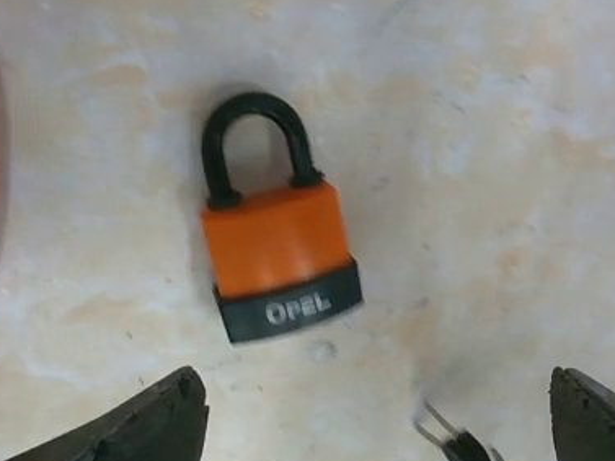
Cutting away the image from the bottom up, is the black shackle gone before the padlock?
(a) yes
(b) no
(b) no
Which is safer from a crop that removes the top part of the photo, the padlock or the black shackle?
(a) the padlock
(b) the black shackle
(a) the padlock
